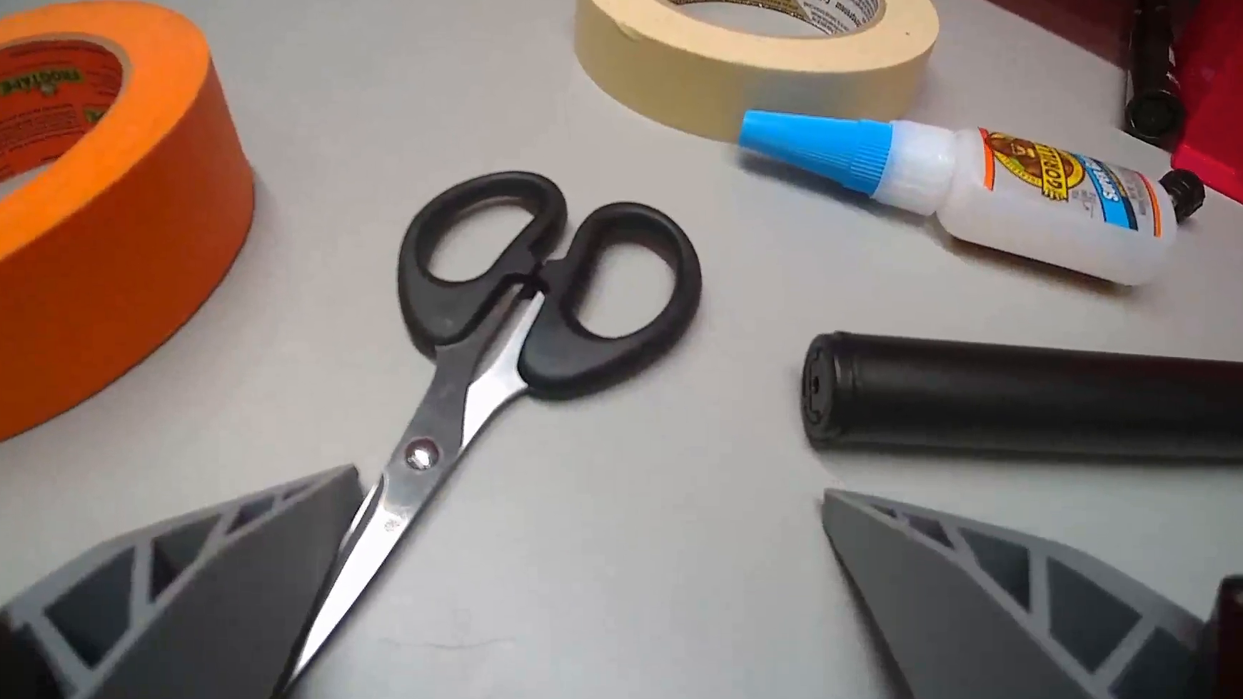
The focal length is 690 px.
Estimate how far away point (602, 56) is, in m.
0.204
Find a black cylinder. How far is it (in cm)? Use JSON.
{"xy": [875, 390], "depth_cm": 11.6}
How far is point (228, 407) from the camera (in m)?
0.129
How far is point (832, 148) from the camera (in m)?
0.170
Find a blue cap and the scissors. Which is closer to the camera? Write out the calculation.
Blue cap: pixel (844, 150), depth ≈ 16.9 cm
Scissors: pixel (552, 356), depth ≈ 13.3 cm
Comparison: 13.3 < 16.9
Closer: scissors
